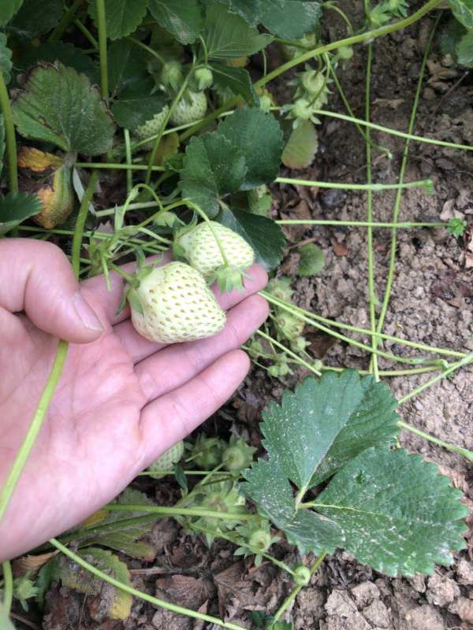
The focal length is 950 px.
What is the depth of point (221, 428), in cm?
47.2
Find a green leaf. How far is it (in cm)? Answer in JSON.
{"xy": [396, 512], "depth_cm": 38.3}
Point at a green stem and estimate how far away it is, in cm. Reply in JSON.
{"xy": [401, 181], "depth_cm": 49.0}
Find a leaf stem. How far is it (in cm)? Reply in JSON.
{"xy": [356, 186], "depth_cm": 44.6}
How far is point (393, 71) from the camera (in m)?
0.507
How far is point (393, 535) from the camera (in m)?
0.377
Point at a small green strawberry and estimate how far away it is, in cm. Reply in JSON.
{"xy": [174, 305], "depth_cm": 36.9}
